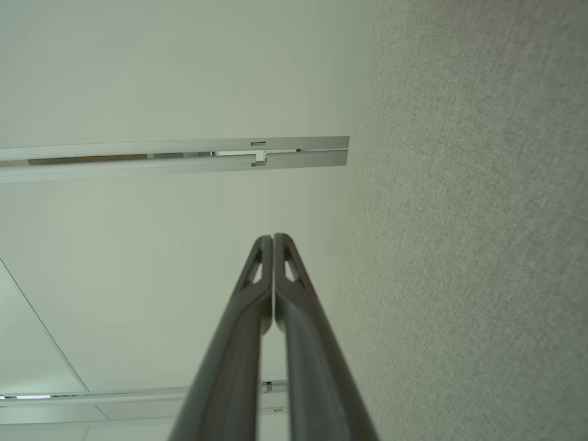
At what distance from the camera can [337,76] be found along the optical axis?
0.648 m

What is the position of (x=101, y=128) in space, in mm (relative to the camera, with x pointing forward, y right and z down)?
(614, -417, -200)

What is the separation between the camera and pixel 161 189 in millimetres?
692

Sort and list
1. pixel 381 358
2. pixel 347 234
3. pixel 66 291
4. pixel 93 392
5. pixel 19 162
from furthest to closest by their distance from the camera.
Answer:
pixel 93 392 > pixel 66 291 > pixel 19 162 > pixel 347 234 > pixel 381 358

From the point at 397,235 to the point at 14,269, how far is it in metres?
0.971

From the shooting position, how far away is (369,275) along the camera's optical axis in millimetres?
342

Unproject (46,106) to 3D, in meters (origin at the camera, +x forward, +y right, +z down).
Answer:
(0.568, -0.514, -0.239)

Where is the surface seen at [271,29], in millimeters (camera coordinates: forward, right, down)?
(577, -44, -371)

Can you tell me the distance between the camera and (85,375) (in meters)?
1.013

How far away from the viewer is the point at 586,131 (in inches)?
4.89

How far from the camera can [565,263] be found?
137mm

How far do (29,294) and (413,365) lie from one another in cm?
101.3

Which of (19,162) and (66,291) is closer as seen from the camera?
(19,162)

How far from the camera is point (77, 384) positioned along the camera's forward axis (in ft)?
3.396

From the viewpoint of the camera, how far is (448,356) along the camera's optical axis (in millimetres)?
214

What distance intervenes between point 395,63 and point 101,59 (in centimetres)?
56.9

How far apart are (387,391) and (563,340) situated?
0.211 m

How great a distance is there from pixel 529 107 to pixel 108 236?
2.707 feet

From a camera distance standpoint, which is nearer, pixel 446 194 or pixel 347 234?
pixel 446 194

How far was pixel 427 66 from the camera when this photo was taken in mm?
221

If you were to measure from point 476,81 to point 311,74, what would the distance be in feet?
1.698

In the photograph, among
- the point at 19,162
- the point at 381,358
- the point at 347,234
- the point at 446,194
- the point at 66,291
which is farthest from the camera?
the point at 66,291

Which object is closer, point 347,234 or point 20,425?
point 347,234
